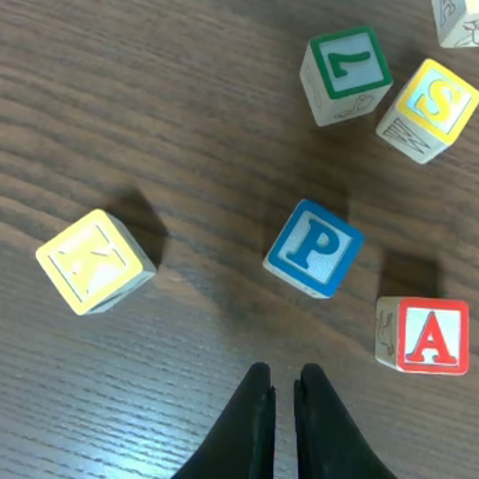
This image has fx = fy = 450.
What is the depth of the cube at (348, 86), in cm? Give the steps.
Actual size ~ 3.8 cm
Opposite edges: (333, 33), (357, 116)
Size in the image = sqrt((357 - 333)**2 + (116 - 33)**2) = 86 px
Distance from the camera = focal length * actual size / size in the image = 450 * 3.8 / 86 = 19.9 cm
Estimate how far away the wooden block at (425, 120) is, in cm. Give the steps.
Actual size ~ 4.1 cm
Opposite edges: (403, 152), (456, 75)
Size in the image = sqrt((456 - 403)**2 + (152 - 75)**2) = 93 px
Distance from the camera = focal length * actual size / size in the image = 450 * 4.1 / 93 = 19.8 cm
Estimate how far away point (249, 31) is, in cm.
22.3
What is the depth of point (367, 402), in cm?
20.2
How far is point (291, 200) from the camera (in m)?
0.212
